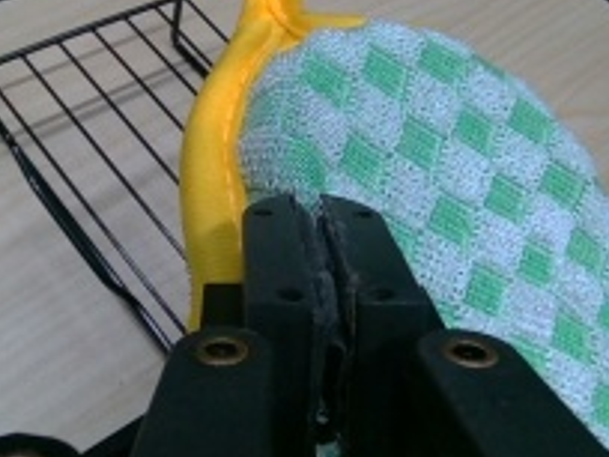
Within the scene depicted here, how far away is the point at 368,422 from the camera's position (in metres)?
0.084

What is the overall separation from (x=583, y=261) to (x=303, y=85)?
0.085 m

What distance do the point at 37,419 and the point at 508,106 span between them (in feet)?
0.615

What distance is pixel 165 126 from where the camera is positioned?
31.1 cm

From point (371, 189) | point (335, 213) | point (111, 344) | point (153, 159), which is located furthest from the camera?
point (153, 159)

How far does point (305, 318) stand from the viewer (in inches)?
3.19

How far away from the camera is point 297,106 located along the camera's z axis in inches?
5.79

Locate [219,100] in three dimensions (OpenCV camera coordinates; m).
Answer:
(-0.020, -0.030, 0.148)

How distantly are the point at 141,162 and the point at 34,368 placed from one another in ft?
0.348

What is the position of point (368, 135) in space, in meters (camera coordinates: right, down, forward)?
(0.015, -0.022, 0.154)

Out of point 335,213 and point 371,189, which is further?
point 371,189

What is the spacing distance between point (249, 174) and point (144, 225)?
0.151m

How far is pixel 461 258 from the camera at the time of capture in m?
0.151

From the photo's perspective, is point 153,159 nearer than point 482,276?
No

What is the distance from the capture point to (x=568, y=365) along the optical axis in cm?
15.2

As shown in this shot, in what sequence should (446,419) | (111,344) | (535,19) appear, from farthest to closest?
(535,19), (111,344), (446,419)

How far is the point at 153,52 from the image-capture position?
1.094 feet

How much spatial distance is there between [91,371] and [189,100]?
14.8 cm

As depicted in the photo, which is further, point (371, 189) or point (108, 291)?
point (108, 291)

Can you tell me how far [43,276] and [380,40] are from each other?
0.547 ft

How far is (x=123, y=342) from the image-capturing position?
0.250 meters

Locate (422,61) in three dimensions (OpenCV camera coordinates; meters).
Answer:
(0.030, -0.043, 0.168)

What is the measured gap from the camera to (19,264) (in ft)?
0.832
